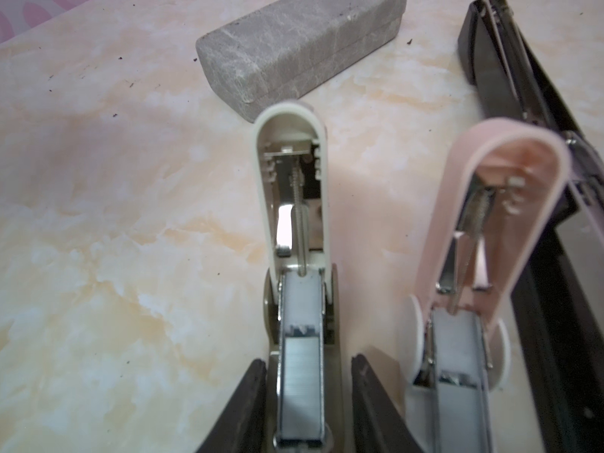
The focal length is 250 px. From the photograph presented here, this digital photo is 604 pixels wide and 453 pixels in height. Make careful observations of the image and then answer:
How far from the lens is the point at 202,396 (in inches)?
3.93

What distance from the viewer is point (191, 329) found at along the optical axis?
0.371 feet

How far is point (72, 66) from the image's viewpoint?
0.831 feet

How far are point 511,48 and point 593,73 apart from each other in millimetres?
82

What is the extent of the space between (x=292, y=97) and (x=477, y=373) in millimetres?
178

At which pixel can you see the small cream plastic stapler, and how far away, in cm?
(287, 113), 6.8 cm

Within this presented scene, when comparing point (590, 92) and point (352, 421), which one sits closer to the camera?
point (352, 421)

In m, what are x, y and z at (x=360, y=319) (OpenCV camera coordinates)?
(0.025, 0.037, 0.107)

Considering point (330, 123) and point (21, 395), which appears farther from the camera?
point (330, 123)

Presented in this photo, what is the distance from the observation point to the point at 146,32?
10.91 inches

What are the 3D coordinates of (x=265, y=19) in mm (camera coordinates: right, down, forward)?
(-26, -139, 182)

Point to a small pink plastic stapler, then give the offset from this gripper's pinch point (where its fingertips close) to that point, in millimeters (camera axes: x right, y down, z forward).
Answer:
[510, 136], offset (46, -69, -39)

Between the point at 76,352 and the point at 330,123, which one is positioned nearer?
the point at 76,352

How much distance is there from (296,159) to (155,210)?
111mm

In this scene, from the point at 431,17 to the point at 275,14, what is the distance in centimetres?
15.1

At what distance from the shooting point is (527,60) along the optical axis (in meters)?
0.14

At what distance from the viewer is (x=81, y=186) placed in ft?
0.54

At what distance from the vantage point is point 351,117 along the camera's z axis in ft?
0.57

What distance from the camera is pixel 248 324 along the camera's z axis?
11.1 cm
